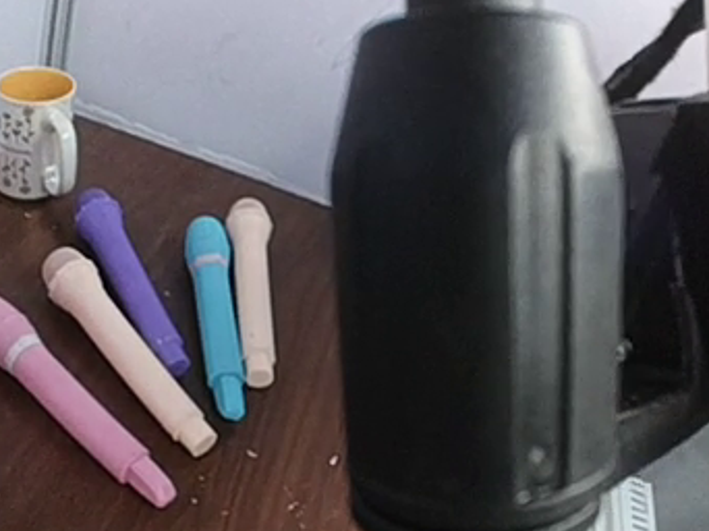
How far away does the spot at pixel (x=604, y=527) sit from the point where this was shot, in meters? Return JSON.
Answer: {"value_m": 0.575}
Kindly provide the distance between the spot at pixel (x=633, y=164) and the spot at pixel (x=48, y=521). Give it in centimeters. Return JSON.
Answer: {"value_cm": 47.0}
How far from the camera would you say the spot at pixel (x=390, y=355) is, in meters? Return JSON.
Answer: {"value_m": 0.052}
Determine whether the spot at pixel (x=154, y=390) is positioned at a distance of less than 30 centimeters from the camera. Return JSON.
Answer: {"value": false}
